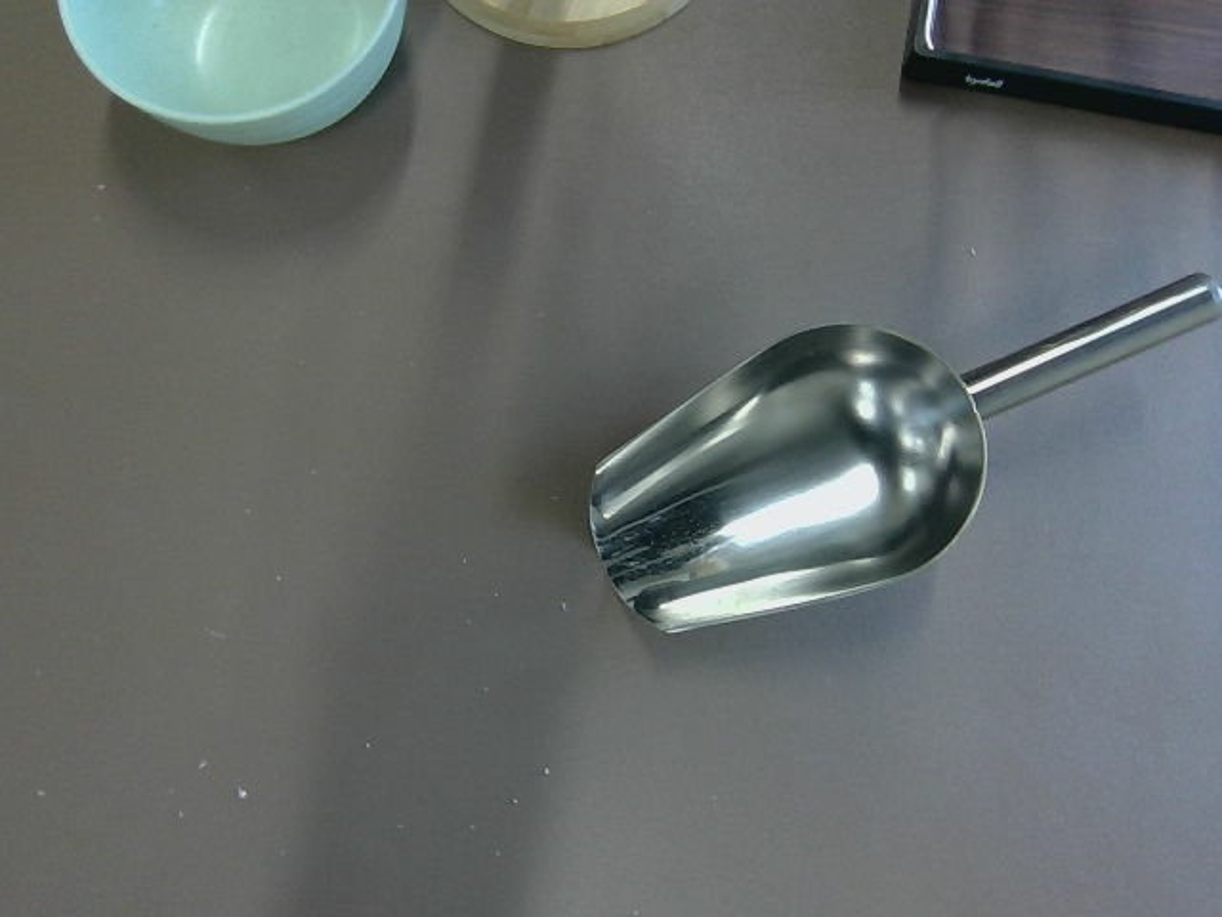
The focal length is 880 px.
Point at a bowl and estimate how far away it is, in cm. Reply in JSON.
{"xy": [235, 71], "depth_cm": 38.1}
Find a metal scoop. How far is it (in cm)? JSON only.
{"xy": [821, 472], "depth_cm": 33.2}
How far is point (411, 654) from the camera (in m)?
0.35
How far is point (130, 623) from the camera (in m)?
0.35
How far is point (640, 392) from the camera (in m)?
0.36
